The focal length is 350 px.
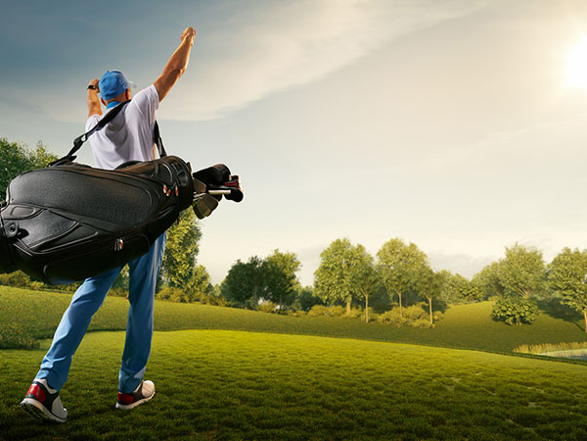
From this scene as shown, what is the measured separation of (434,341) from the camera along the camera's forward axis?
84.3ft

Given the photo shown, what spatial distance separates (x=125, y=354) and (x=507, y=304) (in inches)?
1521

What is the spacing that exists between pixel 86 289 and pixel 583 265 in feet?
139

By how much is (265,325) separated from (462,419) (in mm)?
18200

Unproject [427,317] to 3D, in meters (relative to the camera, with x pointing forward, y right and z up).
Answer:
(37.33, 13.32, -9.84)

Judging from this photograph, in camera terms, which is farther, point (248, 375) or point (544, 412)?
point (248, 375)

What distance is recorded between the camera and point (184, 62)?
278 cm

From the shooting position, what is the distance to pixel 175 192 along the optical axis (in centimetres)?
201

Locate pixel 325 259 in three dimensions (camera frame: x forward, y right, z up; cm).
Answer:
(4578, 378, -498)

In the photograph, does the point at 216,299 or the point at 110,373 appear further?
the point at 216,299

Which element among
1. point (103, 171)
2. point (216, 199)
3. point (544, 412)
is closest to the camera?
point (103, 171)

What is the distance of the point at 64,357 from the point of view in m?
2.38

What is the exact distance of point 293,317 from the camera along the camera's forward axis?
3360 cm

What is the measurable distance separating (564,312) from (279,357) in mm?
41877

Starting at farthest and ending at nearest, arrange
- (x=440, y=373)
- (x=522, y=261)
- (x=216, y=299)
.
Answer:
(x=522, y=261)
(x=216, y=299)
(x=440, y=373)

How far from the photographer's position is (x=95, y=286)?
252cm

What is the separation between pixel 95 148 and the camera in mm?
2771

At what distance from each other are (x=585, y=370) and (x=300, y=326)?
16.9 m

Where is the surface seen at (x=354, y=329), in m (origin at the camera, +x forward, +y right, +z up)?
(27.17, 4.44, -8.28)

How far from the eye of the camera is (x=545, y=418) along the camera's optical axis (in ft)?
11.8

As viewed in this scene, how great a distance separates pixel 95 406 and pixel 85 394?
44 cm

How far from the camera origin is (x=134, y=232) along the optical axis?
1770 millimetres

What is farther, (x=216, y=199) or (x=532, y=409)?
(x=532, y=409)
